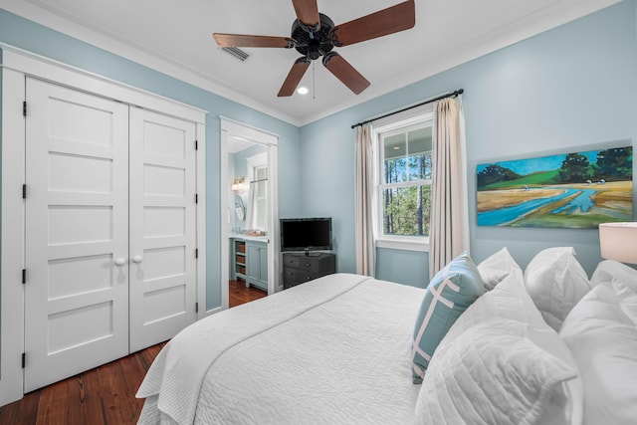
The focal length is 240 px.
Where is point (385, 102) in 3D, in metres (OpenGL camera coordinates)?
(0.84, 1.38, -3.05)

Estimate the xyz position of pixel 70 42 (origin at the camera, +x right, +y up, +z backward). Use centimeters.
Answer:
(-206, 141, -202)

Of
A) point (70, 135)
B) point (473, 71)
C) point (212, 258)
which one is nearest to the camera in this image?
point (70, 135)

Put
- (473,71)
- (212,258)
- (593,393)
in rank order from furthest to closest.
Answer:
(212,258) > (473,71) > (593,393)

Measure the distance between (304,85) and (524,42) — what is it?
2177mm

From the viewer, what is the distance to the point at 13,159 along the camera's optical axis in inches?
69.6

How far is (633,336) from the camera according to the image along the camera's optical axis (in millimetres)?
646

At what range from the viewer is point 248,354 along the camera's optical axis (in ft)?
3.42

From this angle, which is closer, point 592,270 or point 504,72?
point 592,270

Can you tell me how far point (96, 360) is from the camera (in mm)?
2092

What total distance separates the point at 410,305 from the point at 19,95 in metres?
3.19

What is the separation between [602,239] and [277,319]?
1.99m

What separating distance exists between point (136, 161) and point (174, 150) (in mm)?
380

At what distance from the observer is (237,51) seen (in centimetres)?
243

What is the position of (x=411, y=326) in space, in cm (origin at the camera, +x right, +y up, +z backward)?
(51, -62, -133)

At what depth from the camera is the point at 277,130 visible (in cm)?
376

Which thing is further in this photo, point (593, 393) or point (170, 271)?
point (170, 271)

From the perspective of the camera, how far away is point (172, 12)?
6.56 feet

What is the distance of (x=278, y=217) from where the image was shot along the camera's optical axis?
12.3 feet

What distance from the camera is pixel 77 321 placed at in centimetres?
202

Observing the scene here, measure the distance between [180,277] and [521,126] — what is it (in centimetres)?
359

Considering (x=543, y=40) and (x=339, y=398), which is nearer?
(x=339, y=398)

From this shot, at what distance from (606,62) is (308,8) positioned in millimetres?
2216
